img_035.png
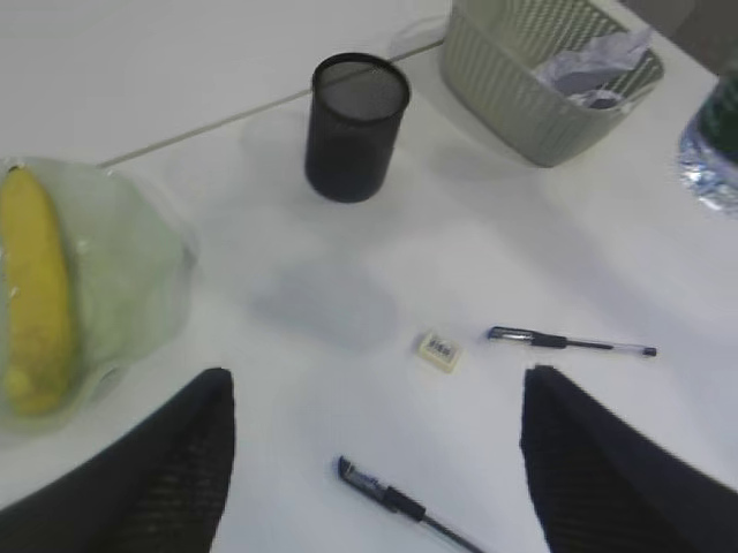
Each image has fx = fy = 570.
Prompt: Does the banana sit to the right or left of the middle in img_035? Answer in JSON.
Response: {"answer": "left"}

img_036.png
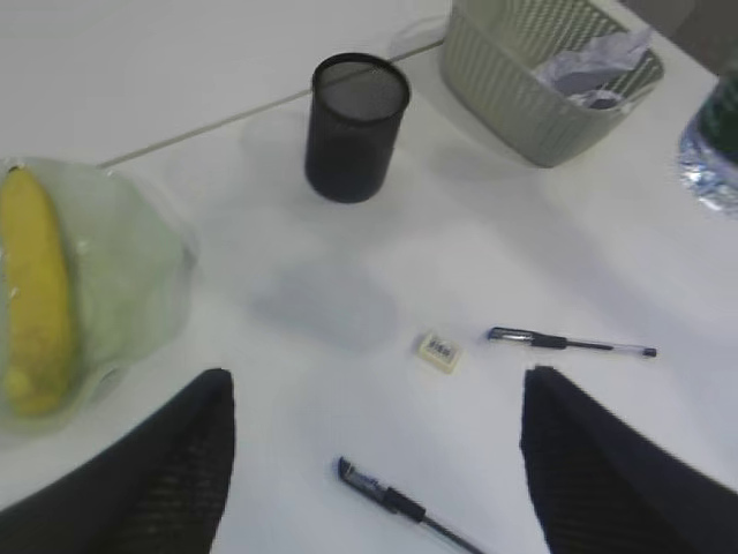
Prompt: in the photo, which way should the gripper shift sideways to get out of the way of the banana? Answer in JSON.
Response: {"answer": "right"}

